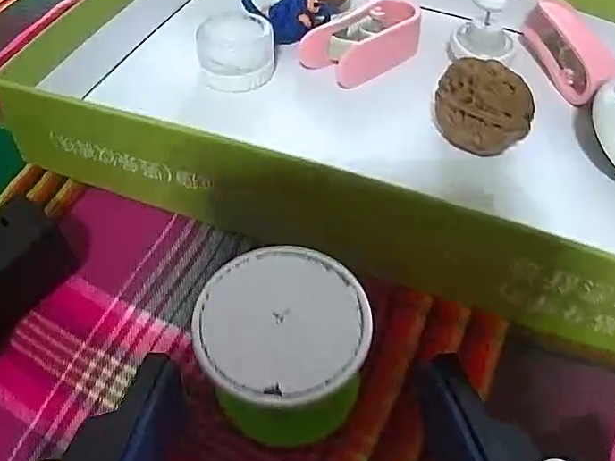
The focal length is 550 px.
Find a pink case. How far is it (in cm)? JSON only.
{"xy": [585, 66], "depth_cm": 17.2}
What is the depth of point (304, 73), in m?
0.195
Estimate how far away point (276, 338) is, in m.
0.099
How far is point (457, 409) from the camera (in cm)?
9.3
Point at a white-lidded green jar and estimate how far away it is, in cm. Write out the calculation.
Pixel: (282, 324)
Edge pixels: (192, 323), (361, 365)
Apparent span = sqrt((361 - 192)**2 + (365 - 323)**2) = 174 px
True span ~ 3.2 cm
Depth = focal length * true span / apparent span = 550 * 3.2 / 174 = 10.1 cm
